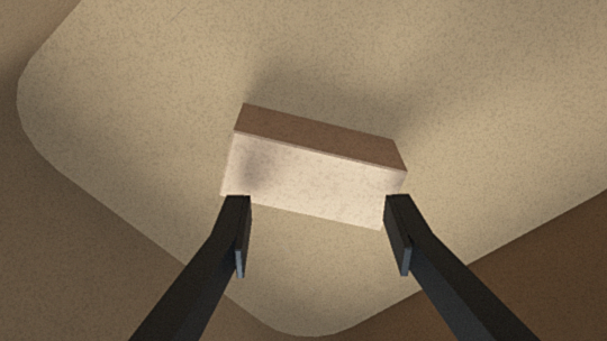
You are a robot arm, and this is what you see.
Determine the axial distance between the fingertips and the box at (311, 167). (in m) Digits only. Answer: 0.008
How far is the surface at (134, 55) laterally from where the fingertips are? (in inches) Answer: left 3.0
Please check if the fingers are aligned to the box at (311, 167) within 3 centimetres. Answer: Yes
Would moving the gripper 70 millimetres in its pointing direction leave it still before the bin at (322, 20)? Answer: No
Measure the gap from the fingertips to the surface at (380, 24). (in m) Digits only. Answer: 0.078
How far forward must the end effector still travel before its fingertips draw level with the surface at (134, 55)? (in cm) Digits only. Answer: 3.9
